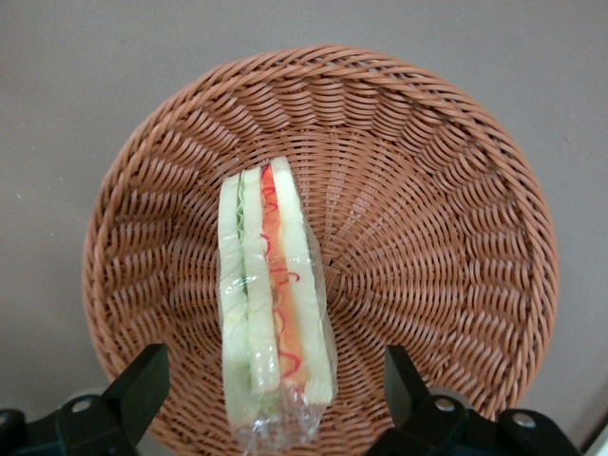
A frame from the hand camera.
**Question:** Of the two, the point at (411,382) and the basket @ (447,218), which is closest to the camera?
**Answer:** The closer one is the point at (411,382).

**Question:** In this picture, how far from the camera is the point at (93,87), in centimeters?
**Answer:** Depth: 26.3 centimeters.

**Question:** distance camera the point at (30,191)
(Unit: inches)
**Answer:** 10.8 inches or so.

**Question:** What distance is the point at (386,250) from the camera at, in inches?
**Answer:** Maybe 10.3 inches.

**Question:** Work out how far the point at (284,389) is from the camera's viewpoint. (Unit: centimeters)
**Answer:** The depth is 15.9 centimeters.

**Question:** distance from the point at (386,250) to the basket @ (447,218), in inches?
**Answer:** 1.9 inches

